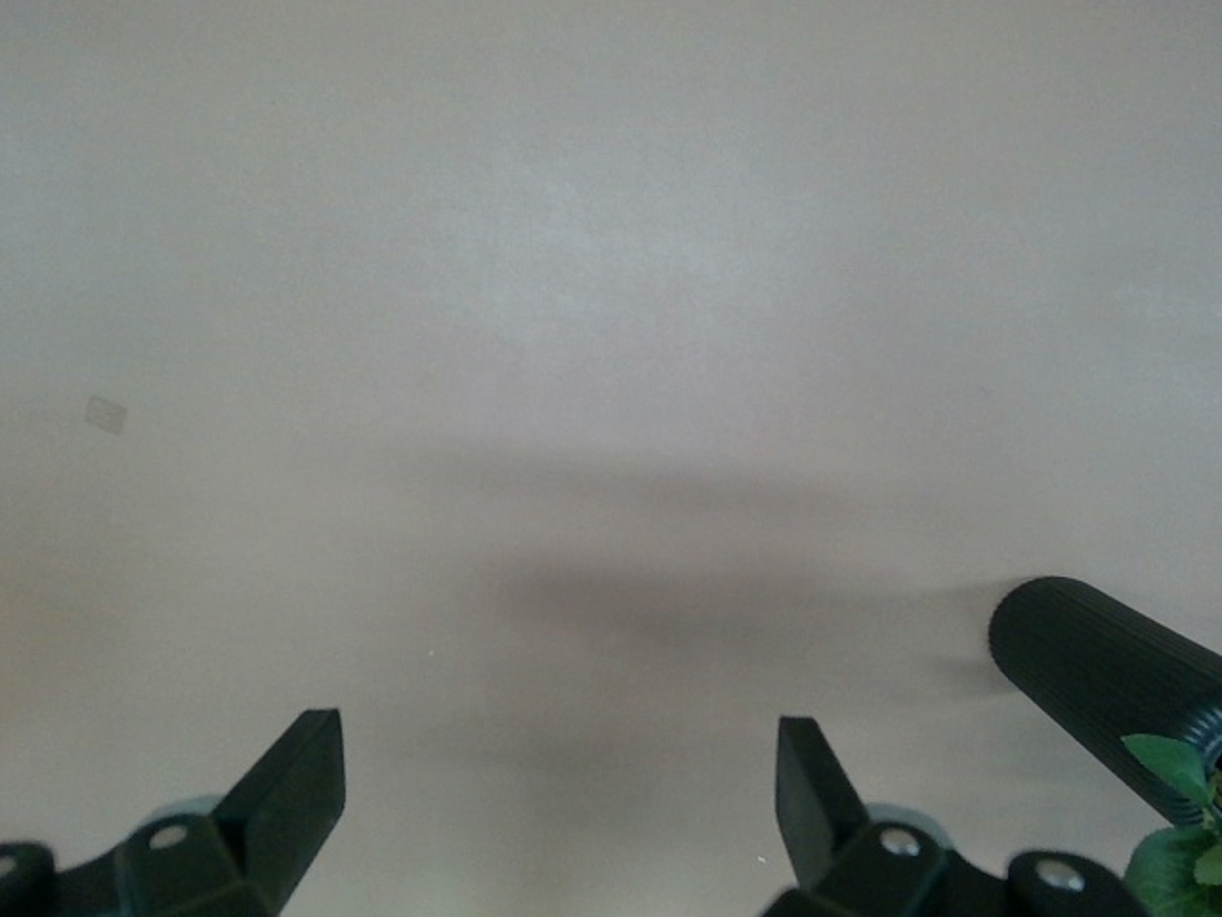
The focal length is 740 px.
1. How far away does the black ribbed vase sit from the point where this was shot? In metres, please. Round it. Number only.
0.45
